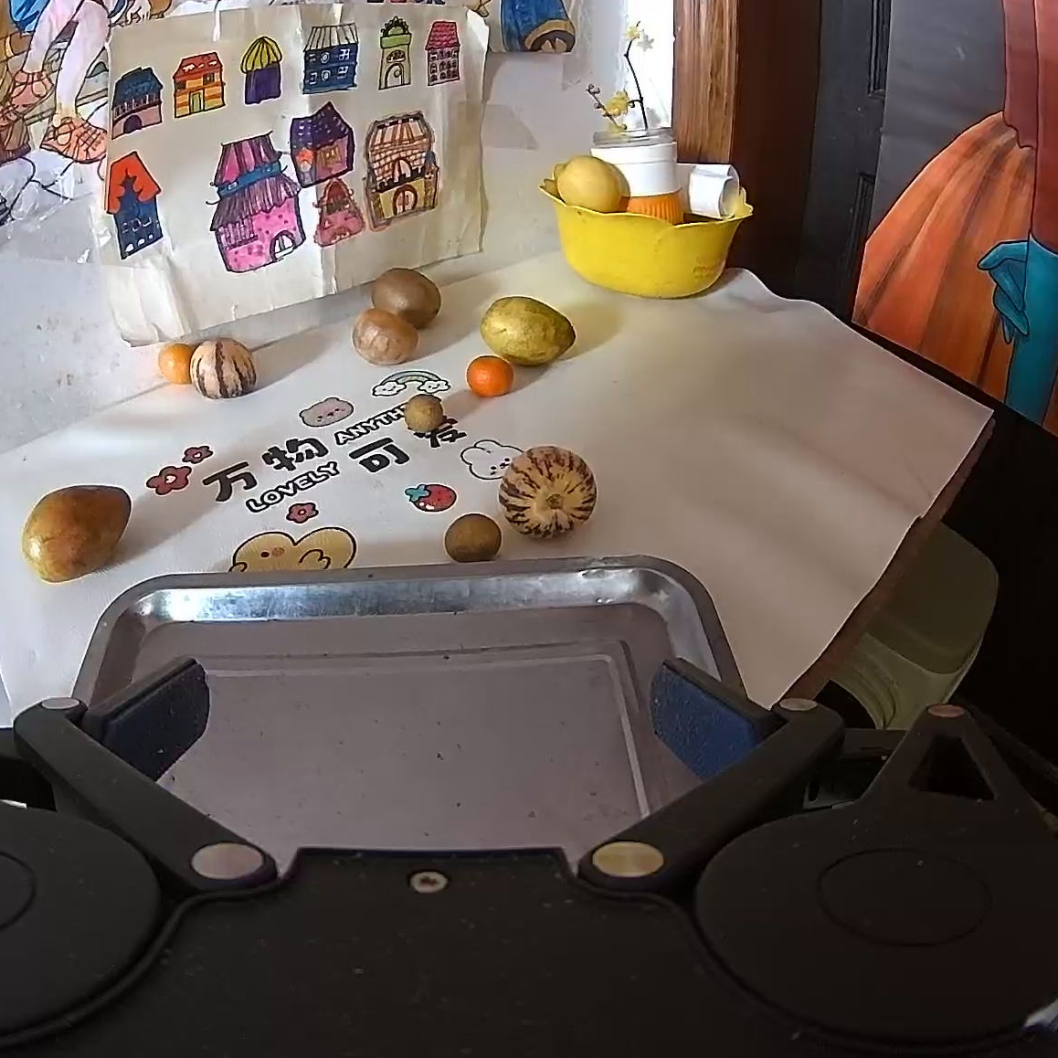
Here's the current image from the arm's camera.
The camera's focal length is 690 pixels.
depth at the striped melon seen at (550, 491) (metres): 0.36
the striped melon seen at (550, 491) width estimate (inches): 2
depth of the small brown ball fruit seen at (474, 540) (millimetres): 366
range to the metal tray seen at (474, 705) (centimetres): 30
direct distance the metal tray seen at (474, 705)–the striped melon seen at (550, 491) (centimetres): 12
